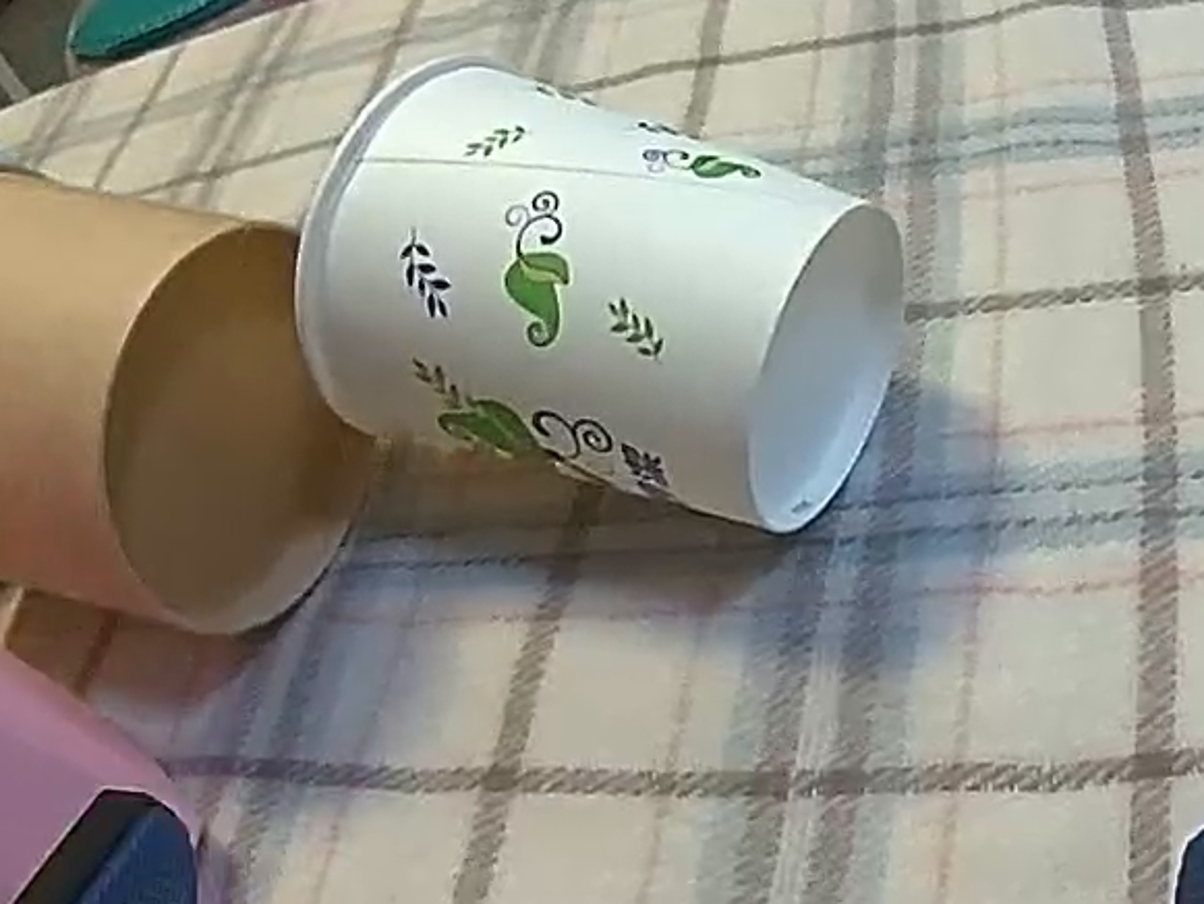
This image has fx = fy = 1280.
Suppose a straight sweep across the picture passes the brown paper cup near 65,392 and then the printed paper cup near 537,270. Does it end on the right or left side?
right
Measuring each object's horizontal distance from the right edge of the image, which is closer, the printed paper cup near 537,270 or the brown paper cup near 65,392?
the printed paper cup
